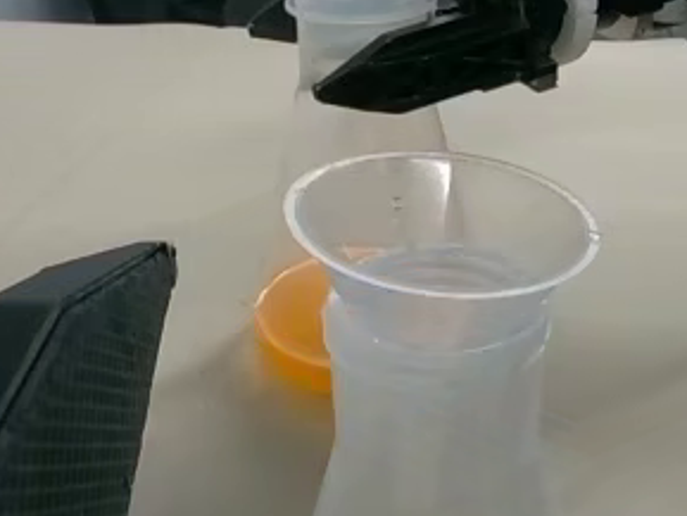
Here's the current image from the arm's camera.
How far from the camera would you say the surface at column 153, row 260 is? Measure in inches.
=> Depth: 3.9 in.
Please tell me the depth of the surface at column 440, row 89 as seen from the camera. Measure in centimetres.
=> I'd say 31.7 cm.
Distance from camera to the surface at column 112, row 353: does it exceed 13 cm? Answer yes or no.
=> no
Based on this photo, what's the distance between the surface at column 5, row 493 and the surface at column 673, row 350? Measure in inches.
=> Around 12.3 in, point to point.
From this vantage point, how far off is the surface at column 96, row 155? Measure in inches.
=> Depth: 20.6 in.
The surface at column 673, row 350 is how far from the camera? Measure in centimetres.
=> It's roughly 34.1 cm from the lens.
